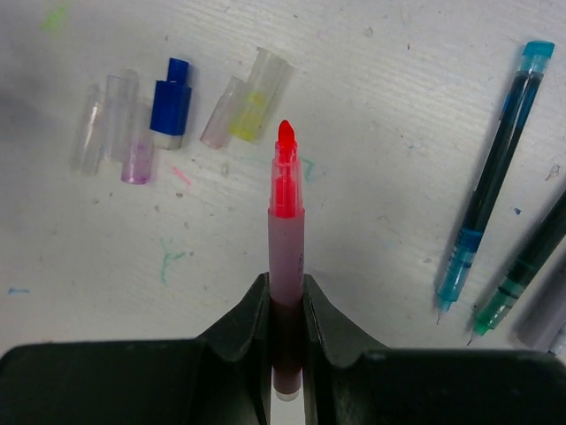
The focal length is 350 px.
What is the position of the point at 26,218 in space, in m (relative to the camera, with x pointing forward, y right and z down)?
(0.201, -0.154, 0.000)

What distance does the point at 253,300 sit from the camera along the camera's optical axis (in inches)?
4.27

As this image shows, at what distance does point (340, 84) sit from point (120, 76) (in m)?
0.106

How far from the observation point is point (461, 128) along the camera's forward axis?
146mm

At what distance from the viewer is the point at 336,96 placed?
15.2 centimetres

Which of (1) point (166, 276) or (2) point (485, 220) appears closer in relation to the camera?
(2) point (485, 220)

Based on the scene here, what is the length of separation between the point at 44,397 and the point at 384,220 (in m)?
0.147

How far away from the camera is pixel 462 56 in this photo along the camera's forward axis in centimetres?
13.9

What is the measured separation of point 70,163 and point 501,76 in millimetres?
211

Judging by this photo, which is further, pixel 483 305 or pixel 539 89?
pixel 483 305

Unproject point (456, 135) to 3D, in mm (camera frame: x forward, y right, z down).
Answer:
(147, 71, -35)

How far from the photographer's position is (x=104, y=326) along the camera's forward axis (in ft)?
0.688

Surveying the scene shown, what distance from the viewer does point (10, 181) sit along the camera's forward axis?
0.645 feet

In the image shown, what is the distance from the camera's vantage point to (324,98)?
15.3cm

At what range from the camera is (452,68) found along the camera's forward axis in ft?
0.462

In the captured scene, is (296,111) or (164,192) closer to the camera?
(296,111)

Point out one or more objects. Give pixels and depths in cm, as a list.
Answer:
- yellow cap [256,96]: 15.5 cm
- purple-tinted cap [137,155]: 17.4 cm
- orange-red pen [286,199]: 9.9 cm
- blue cap [169,106]: 15.5 cm

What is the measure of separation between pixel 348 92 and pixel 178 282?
0.131 meters
